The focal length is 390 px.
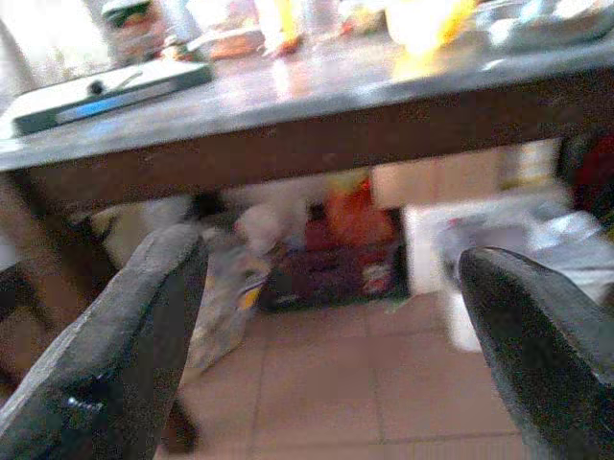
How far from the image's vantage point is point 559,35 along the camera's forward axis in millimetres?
360

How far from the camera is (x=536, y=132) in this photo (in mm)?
426

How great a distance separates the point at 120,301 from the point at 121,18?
989 mm

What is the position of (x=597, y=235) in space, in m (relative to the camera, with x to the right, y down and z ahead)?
(0.608, 0.012, 0.826)

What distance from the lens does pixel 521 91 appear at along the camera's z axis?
0.398 meters

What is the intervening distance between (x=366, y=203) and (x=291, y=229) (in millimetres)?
247

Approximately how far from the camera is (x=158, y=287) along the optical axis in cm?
7.0

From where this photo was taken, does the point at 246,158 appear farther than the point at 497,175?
No

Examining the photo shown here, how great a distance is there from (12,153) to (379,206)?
75.9 cm

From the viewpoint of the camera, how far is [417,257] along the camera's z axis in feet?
3.391

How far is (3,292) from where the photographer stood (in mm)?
773

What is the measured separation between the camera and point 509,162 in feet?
3.129

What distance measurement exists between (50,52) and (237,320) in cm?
80.8

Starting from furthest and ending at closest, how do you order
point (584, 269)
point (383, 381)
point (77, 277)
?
point (383, 381)
point (584, 269)
point (77, 277)

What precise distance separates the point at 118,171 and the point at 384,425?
28.91 inches

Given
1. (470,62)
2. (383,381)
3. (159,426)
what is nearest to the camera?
(159,426)

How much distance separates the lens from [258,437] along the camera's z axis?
0.861 metres

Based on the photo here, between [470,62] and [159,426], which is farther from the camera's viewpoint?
[470,62]

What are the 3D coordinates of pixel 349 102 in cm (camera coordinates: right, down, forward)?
(3.7, -12.4, 37.9)

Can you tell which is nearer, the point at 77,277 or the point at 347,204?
the point at 77,277

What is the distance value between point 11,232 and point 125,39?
1.821 ft

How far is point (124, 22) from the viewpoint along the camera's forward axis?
0.850 m

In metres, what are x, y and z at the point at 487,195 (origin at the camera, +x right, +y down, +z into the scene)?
(0.435, -0.083, 0.961)
